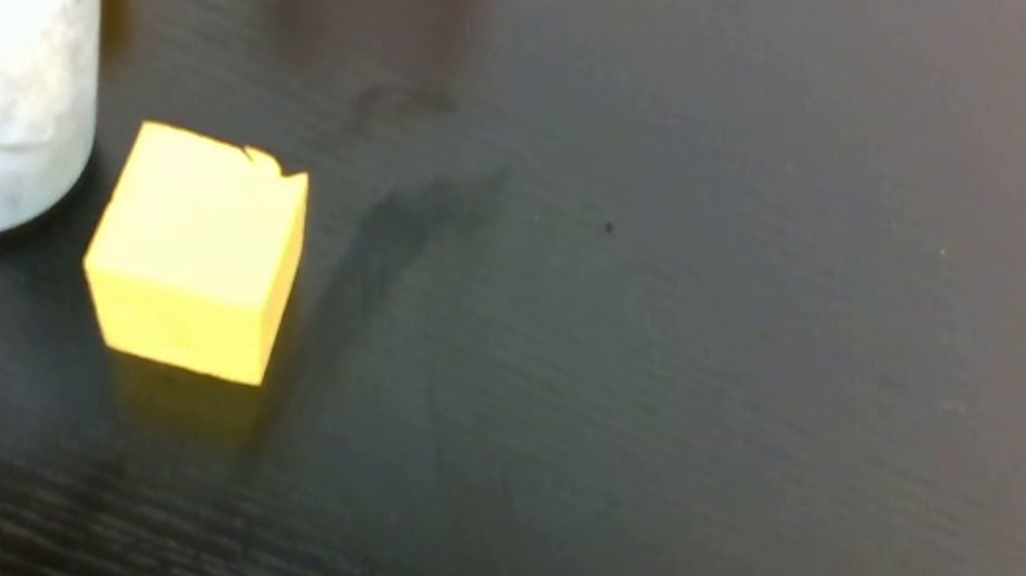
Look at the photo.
- will need to grip the cube seen at (194, 253), how wide is it
Give it in m. Leave out the unit.
= 0.044
